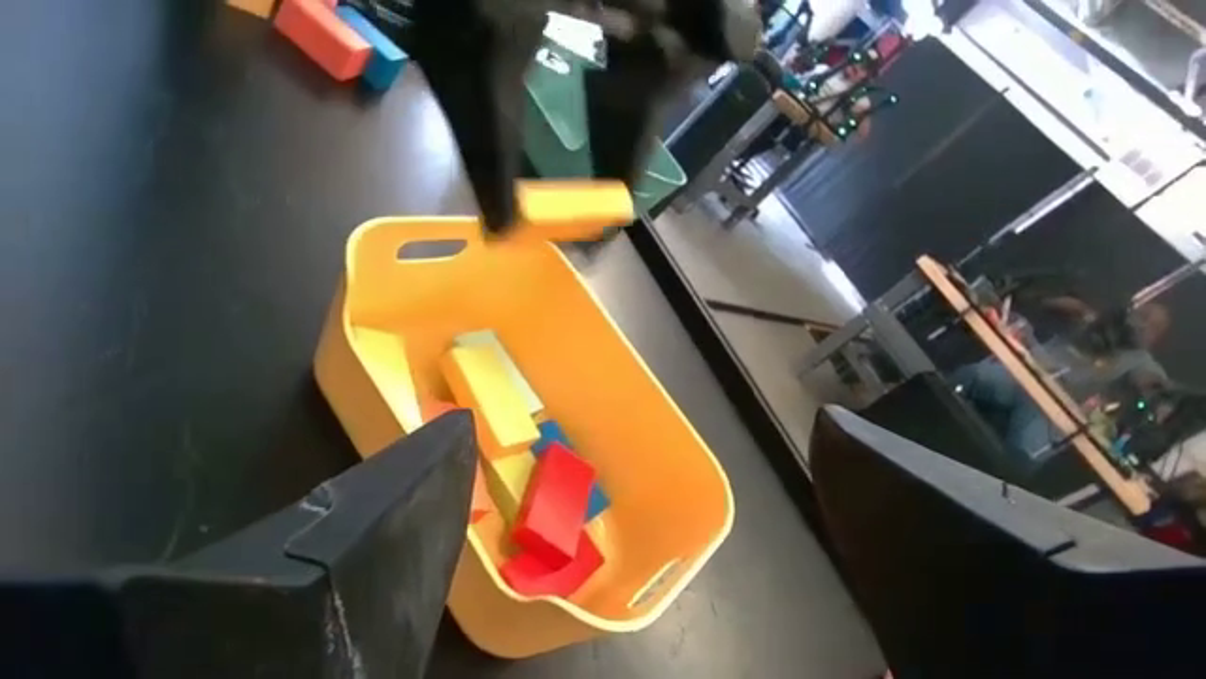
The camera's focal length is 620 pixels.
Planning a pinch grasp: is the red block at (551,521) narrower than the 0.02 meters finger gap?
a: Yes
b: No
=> b
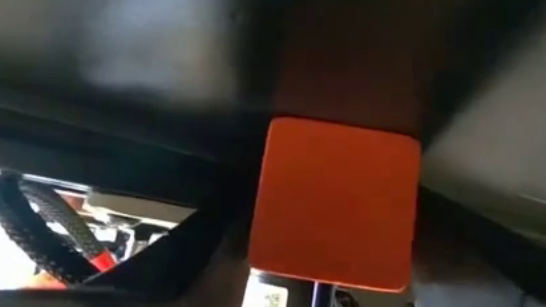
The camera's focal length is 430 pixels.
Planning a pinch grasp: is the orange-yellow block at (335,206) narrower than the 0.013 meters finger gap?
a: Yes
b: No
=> b
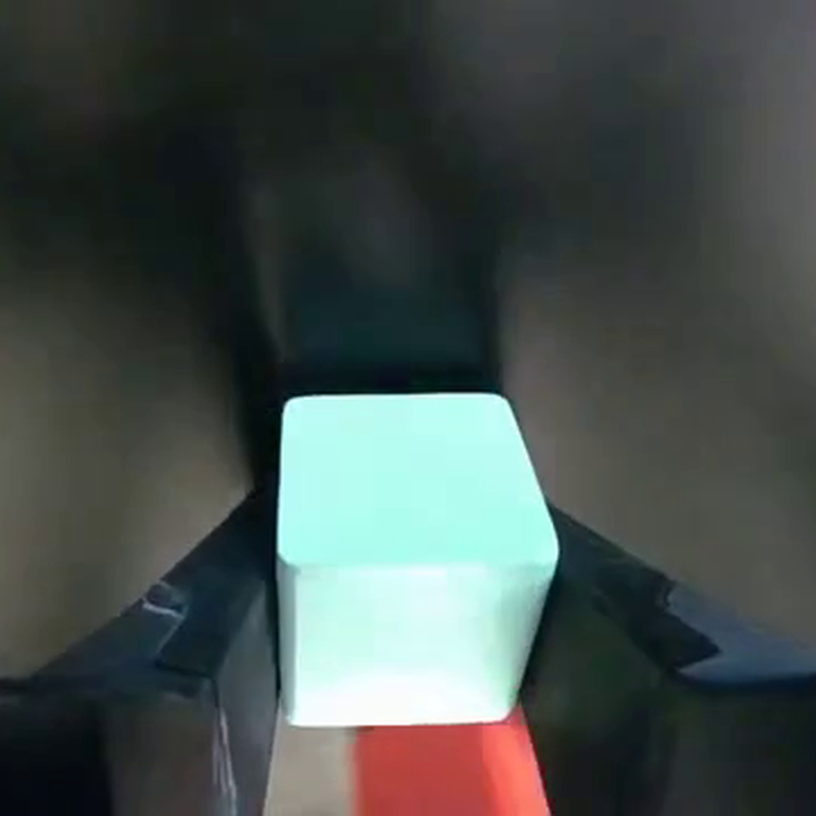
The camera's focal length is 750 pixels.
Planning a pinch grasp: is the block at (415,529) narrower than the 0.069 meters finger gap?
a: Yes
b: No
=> a
